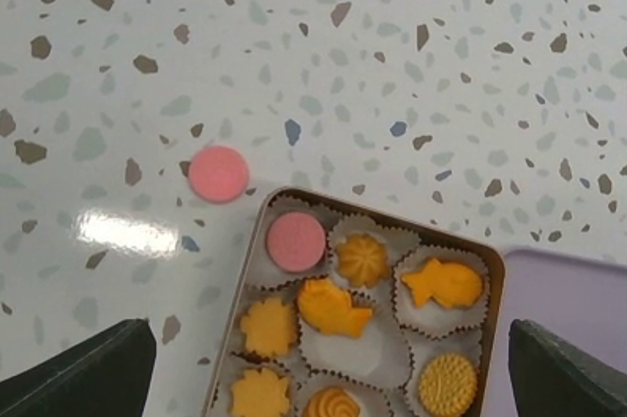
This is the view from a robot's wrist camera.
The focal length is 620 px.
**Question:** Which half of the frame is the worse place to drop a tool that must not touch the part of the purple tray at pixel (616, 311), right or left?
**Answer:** right

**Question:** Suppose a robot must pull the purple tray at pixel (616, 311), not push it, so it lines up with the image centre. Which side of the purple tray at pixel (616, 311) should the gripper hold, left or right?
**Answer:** left

